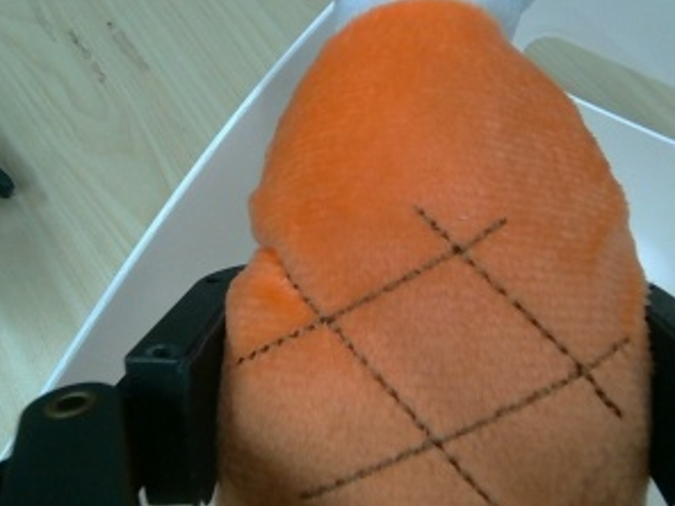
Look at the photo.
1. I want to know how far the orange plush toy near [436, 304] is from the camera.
I'd estimate 65 millimeters.
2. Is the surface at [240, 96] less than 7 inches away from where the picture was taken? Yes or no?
No
